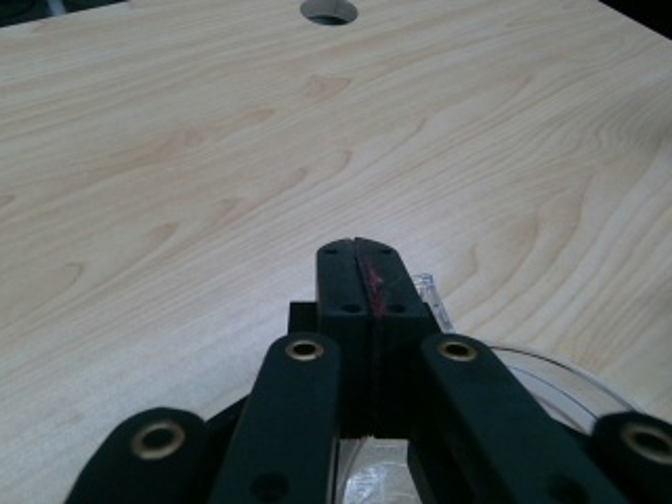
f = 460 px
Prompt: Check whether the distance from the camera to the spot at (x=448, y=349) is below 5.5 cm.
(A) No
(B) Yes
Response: A

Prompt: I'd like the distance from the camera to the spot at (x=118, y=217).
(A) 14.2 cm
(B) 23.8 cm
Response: B

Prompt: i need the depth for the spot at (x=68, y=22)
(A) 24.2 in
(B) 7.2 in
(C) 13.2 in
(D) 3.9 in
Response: C

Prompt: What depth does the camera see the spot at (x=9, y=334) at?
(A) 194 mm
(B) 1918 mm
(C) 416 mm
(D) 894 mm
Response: A

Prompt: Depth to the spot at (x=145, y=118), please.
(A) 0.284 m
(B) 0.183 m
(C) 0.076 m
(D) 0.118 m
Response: A

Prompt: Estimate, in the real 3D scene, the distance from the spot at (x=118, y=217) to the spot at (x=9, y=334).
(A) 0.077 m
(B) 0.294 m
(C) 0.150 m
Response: A

